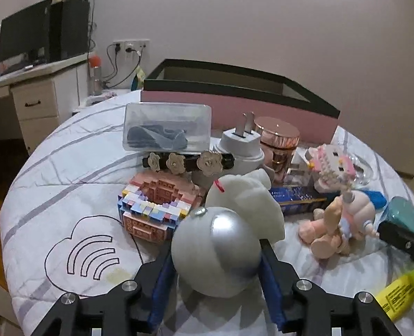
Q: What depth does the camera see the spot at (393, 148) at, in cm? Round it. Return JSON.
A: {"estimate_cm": 173}
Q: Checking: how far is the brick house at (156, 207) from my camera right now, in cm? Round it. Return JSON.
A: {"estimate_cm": 12}
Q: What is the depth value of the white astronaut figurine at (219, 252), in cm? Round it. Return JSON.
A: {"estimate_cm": 8}
